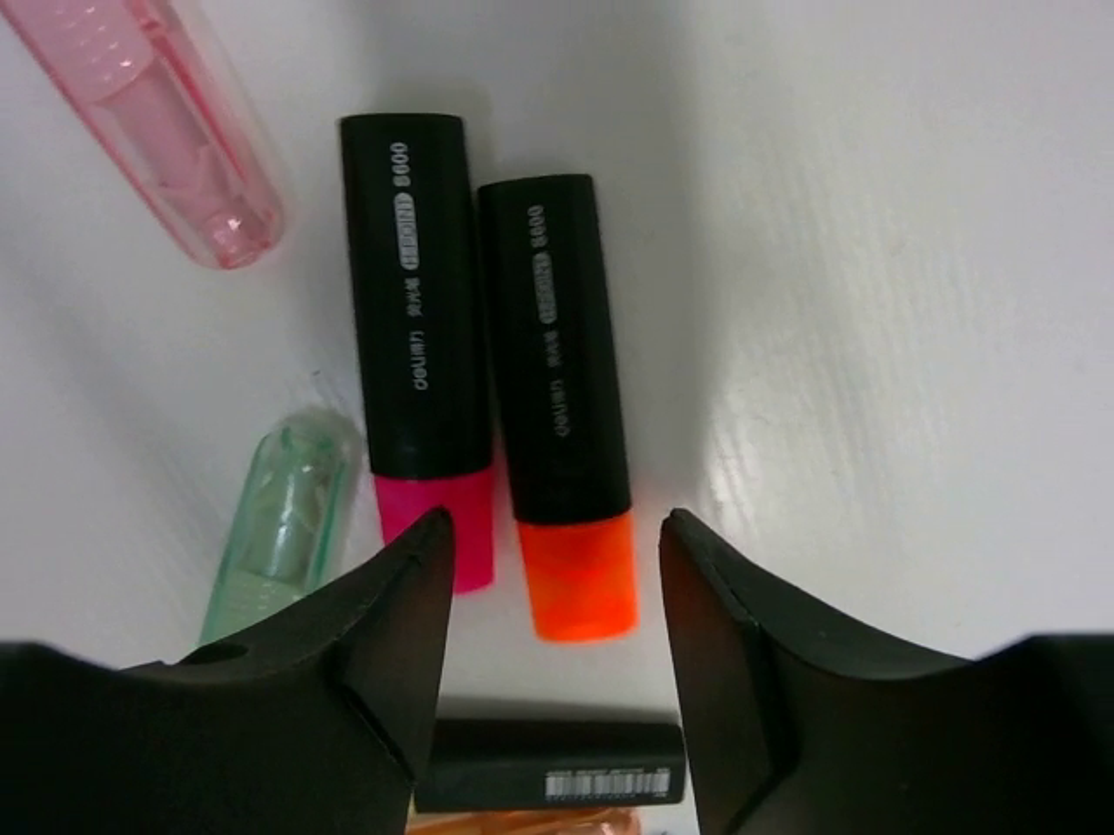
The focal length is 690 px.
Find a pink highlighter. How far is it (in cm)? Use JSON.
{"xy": [122, 60], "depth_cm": 12.5}
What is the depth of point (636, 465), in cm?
16.1
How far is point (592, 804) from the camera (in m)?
0.181
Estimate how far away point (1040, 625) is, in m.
0.175
